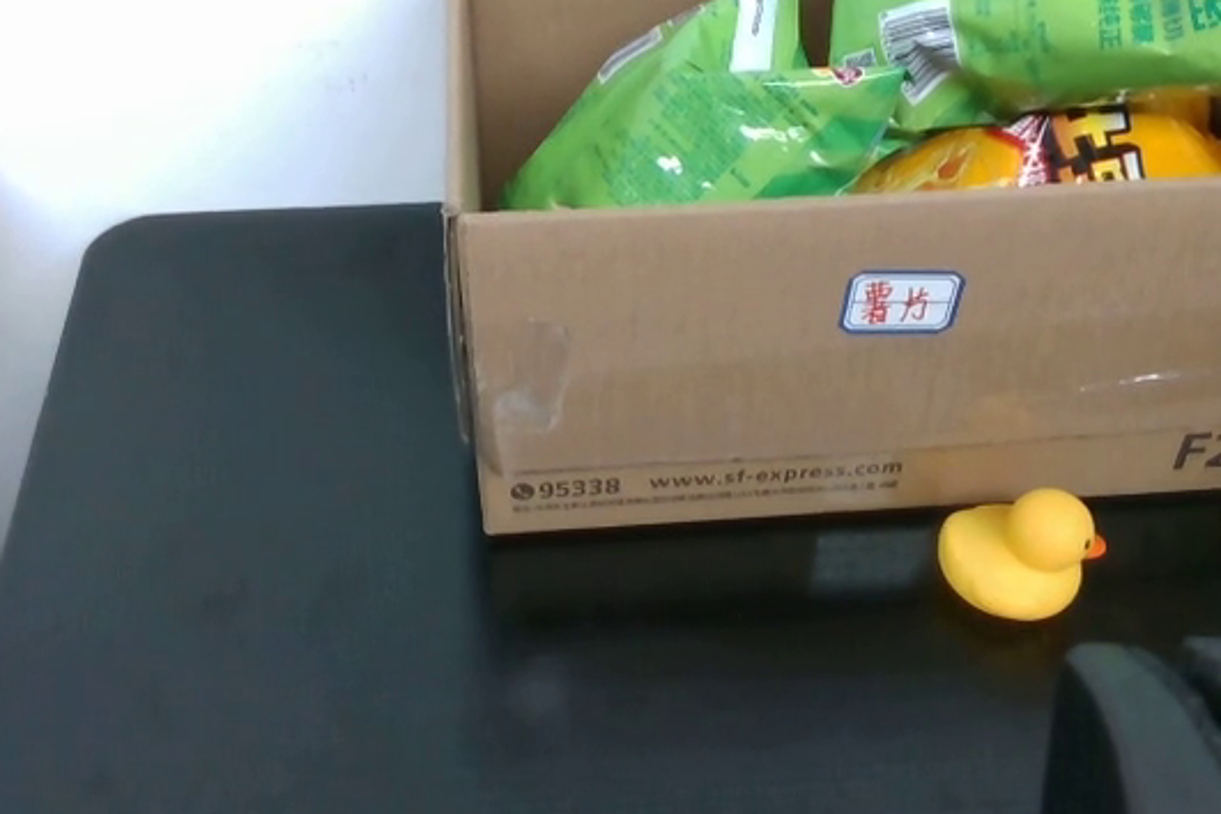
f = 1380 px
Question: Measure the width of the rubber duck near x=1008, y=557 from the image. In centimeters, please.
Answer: 5.5 centimeters

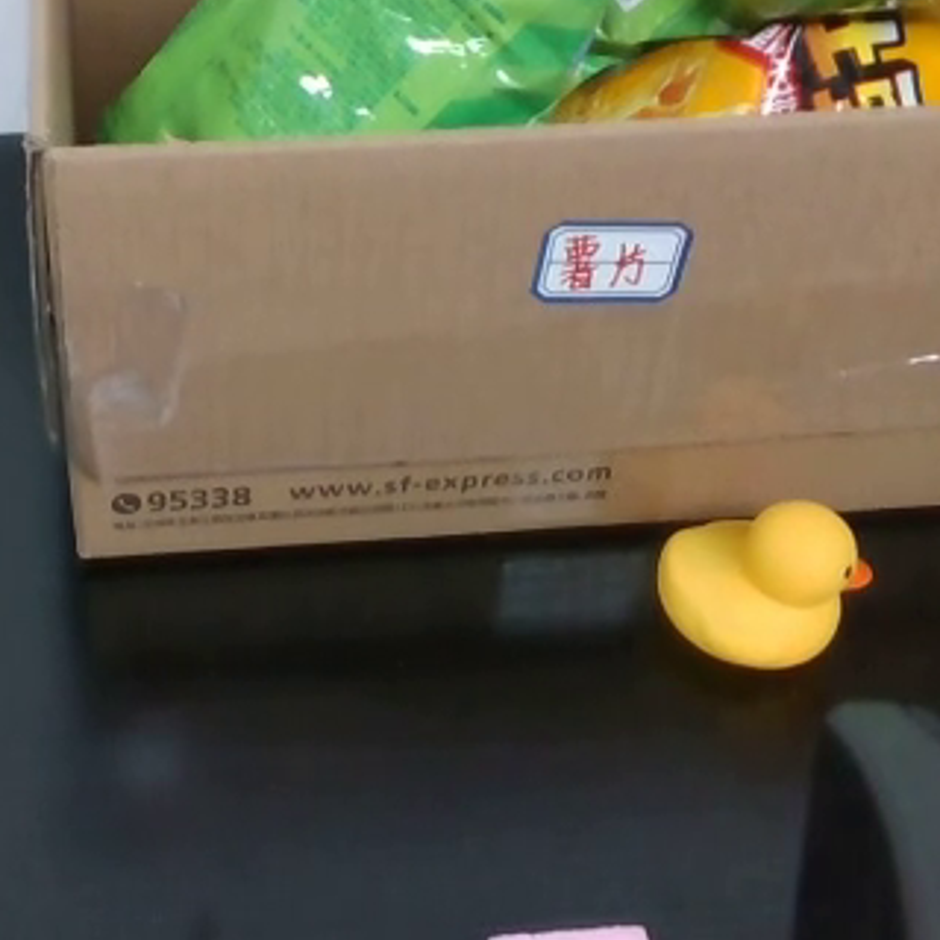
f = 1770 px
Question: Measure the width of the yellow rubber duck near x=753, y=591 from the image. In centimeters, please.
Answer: 5.5 centimeters

